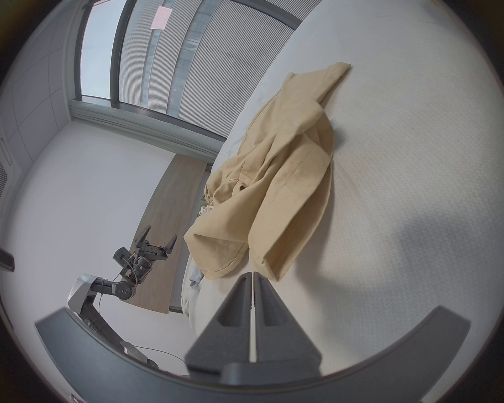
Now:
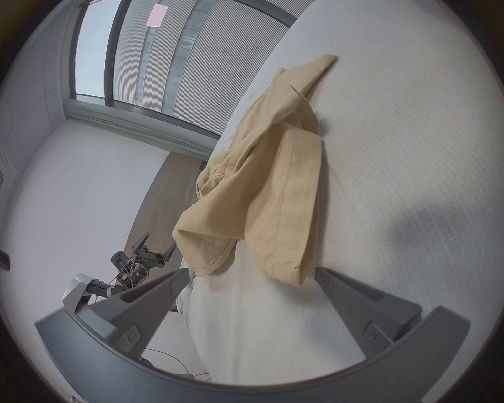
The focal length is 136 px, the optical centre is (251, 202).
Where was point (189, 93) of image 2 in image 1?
[195, 95]
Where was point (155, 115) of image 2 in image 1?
[160, 117]
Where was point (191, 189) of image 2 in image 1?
[197, 190]
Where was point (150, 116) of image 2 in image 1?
[156, 117]
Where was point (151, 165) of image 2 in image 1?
[156, 166]
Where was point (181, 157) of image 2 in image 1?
[187, 159]
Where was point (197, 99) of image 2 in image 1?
[202, 101]
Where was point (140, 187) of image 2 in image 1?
[146, 189]
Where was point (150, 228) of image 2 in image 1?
[155, 229]
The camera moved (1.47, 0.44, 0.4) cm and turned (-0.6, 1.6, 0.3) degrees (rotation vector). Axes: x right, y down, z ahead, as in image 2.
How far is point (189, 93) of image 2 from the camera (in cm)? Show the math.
In image 1: (195, 95)
Lens distortion: too large to triangulate
Estimated depth ≈ 113.9 cm
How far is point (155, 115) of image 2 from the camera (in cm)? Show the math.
In image 1: (160, 117)
Lens distortion: too large to triangulate
Estimated depth ≈ 122.7 cm
